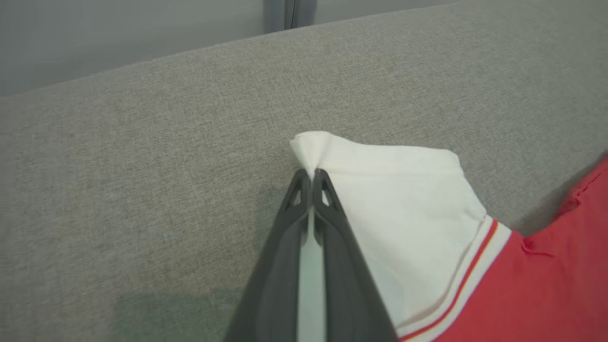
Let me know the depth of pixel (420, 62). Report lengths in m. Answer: roughly 0.188 metres
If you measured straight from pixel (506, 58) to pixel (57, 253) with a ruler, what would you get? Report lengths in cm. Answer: roughly 35.9 centimetres
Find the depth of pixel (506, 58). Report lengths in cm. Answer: roughly 20.7 centimetres
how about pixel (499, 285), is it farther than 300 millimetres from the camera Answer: no
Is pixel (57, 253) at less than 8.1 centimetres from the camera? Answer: no
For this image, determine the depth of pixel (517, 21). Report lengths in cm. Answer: roughly 23.8 centimetres
